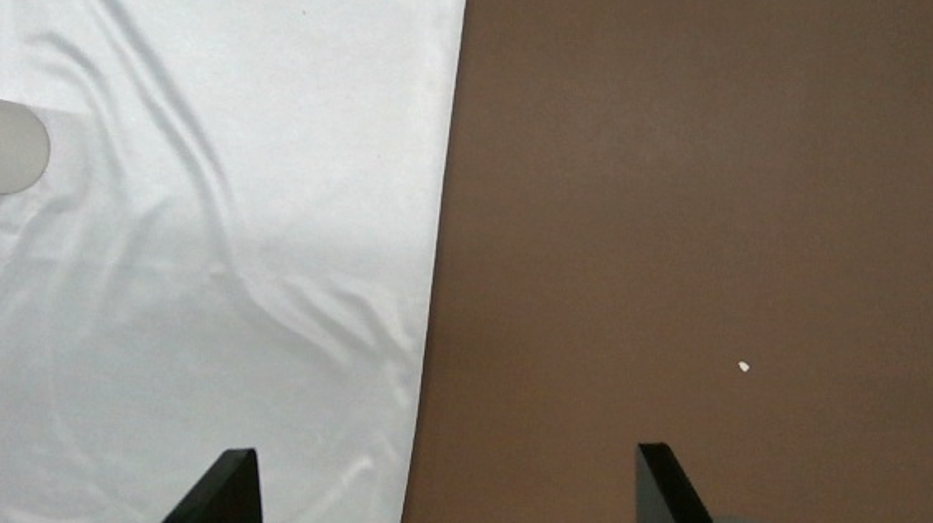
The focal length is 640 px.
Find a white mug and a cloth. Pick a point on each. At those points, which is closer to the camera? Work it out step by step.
White mug: at (2, 136), depth ≈ 55.0 cm
Cloth: at (203, 286), depth ≈ 61.0 cm
Comparison: 55.0 < 61.0
Closer: white mug
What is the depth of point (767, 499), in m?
0.61
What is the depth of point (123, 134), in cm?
60.1
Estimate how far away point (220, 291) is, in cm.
61.0
